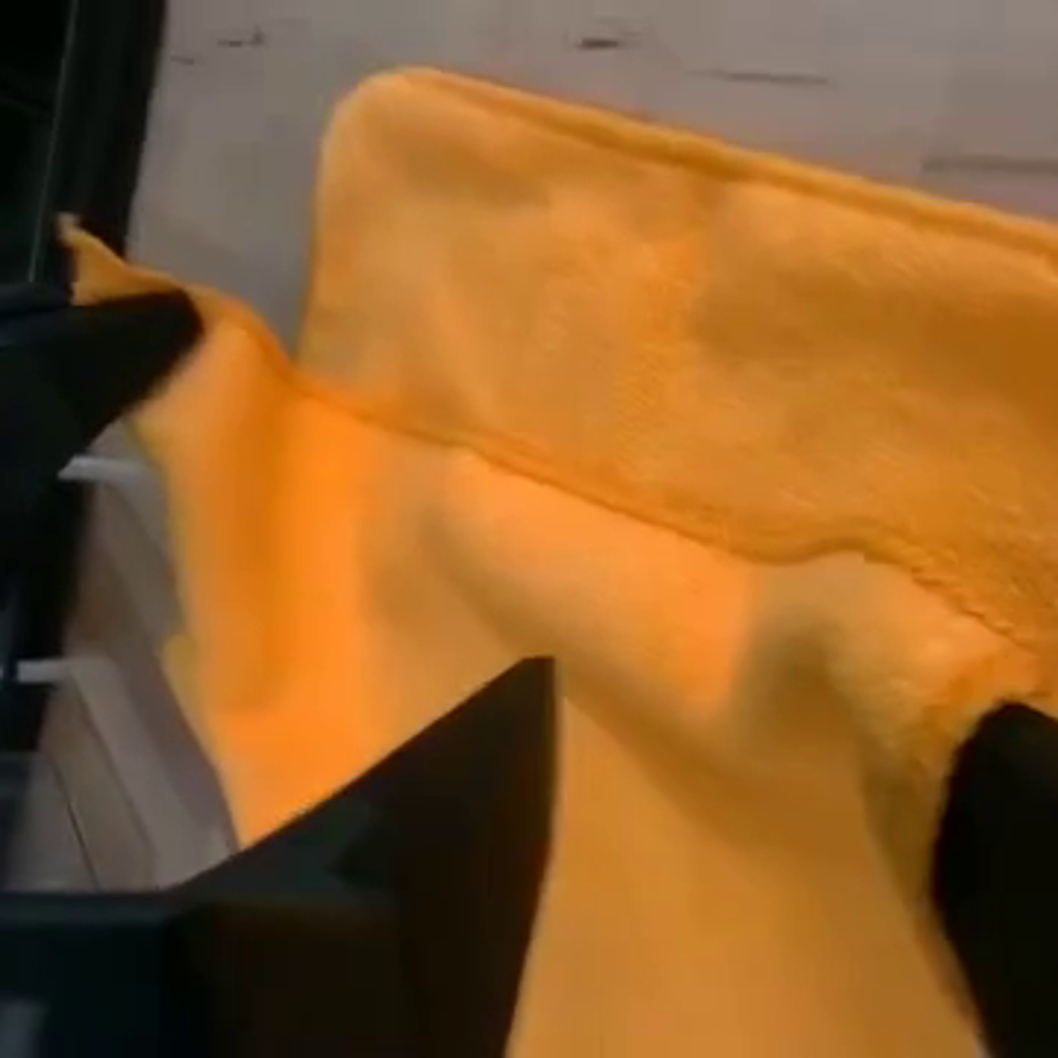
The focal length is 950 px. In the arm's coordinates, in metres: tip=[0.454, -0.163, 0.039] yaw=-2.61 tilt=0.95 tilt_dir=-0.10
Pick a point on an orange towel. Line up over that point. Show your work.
Orange towel: at (742, 427)
Spot straight below the gripper: (860, 689)
Offset right in the picture ≈ -0.027 m
Offset up in the picture ≈ 0.041 m
Picture right, in the arm's axes = (cos(yaw), sin(yaw)) = (cos(-2.61), sin(-2.61)) = (-0.862, -0.507)
Picture up, in the arm's axes = (-sin(yaw), cos(yaw)) = (0.507, -0.862)
Move = offset right × picture right + offset up × picture up = -0.027 × (-0.862, -0.507) + 0.041 × (0.507, -0.862) = (0.044, -0.022) m
Target = tip + move = (0.454, -0.163) + (0.044, -0.022) = (0.498, -0.185) m
Distance to move = √(0.044² + (-0.022)²) = 0.049 m
Lined up before moving (within 0.02 m)? 0.049 ≥ 0.02, so no
